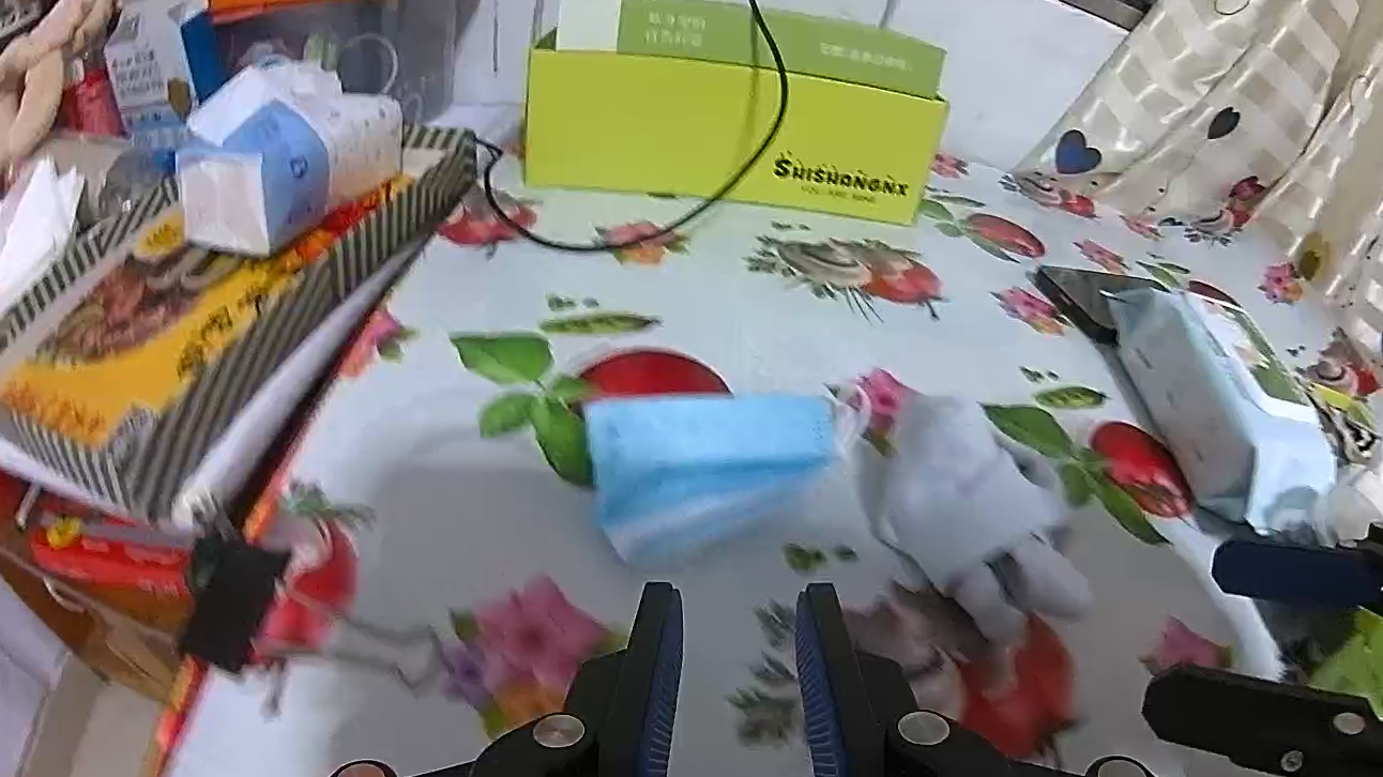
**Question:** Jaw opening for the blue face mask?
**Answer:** Around 46 mm.

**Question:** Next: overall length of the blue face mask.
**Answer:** Around 76 mm.

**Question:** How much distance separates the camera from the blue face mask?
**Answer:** Around 210 mm.

